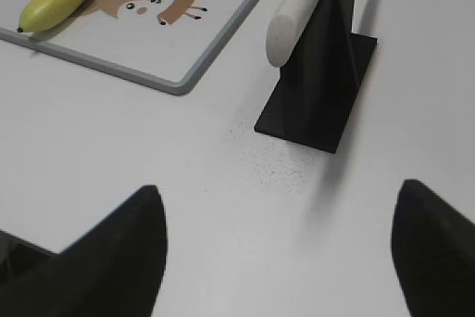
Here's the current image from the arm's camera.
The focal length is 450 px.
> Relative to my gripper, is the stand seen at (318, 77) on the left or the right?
right
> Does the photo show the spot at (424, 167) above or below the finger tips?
above
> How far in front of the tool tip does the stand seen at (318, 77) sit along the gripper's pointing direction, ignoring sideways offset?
~0.264 meters
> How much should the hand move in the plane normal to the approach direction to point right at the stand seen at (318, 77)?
right 0.036 meters, then down 0.049 meters
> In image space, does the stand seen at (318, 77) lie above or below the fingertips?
above
